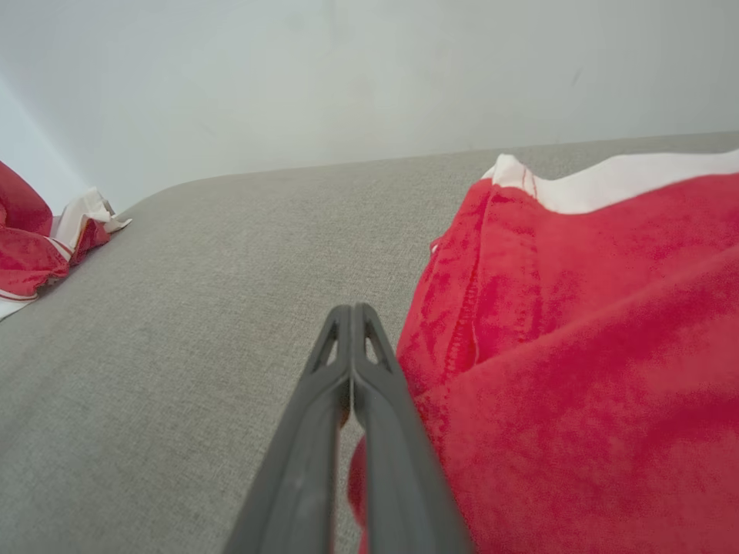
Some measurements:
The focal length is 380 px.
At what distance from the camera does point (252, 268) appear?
10.2 inches
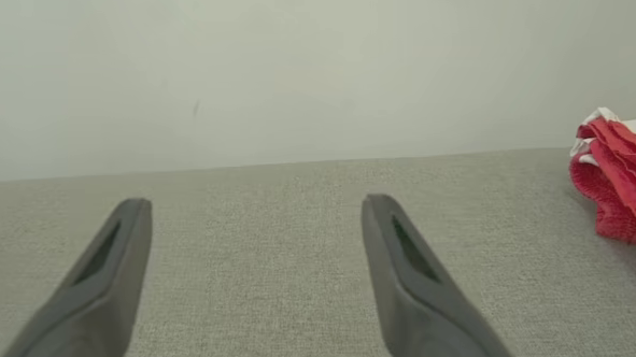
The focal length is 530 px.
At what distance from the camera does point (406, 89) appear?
24.4 inches
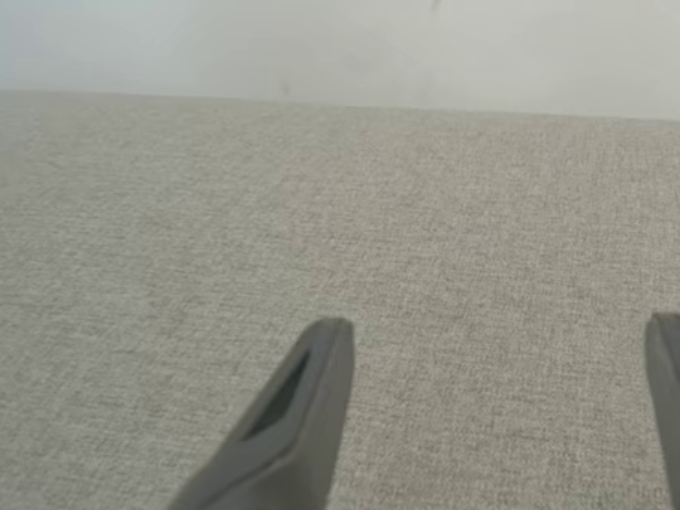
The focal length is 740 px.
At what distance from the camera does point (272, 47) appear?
21.8 inches
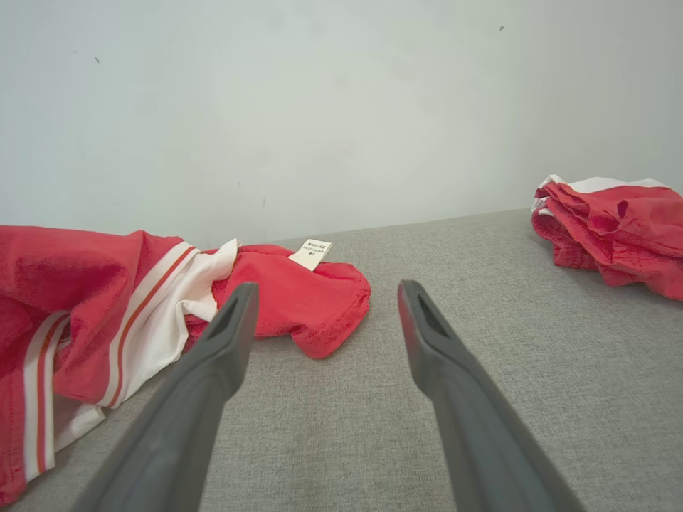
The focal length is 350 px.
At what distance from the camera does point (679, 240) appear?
9.3 inches
